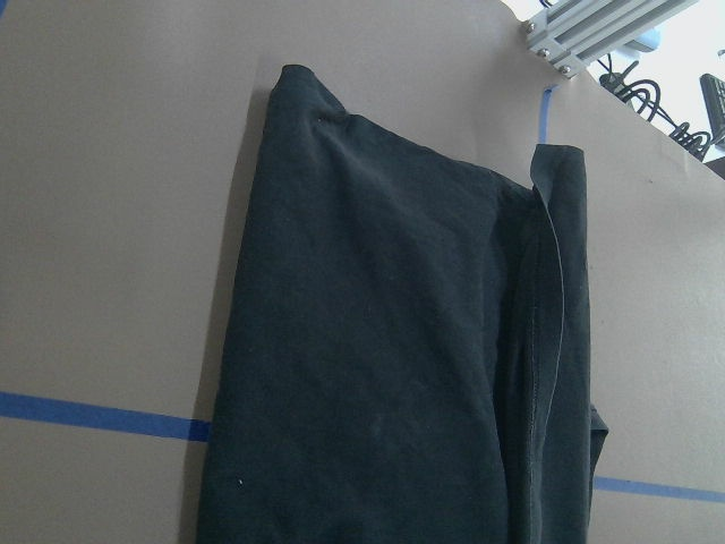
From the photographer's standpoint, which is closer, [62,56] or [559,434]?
[62,56]

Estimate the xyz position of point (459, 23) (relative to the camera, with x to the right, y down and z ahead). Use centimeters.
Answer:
(8.2, -21.4, 44.7)

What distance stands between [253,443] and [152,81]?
0.20 metres

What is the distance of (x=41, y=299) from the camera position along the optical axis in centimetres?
23.9

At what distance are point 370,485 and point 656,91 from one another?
1.984ft

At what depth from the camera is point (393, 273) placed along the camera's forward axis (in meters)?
0.35

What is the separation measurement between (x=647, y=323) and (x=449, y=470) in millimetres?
292

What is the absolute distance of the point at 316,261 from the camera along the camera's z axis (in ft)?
1.05

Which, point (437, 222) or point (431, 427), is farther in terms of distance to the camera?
point (437, 222)

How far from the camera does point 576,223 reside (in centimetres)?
41.0

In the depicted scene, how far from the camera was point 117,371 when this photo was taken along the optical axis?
25.0cm

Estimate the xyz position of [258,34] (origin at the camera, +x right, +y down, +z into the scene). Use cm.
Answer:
(-6.6, -15.3, 33.4)

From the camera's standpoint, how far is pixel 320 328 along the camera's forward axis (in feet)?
1.03

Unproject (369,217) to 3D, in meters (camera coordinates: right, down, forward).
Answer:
(0.004, -0.038, 0.343)

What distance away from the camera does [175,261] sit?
0.28m

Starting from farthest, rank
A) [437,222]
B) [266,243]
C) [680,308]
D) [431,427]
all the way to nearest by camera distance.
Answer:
[680,308] > [437,222] > [431,427] > [266,243]

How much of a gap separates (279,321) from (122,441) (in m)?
0.10

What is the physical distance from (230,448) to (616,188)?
459mm

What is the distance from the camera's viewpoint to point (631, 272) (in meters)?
0.52

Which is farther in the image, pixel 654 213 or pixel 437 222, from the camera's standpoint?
pixel 654 213

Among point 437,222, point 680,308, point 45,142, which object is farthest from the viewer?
point 680,308

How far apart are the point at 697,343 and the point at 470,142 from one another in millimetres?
353

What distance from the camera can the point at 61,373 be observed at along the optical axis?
9.35 inches
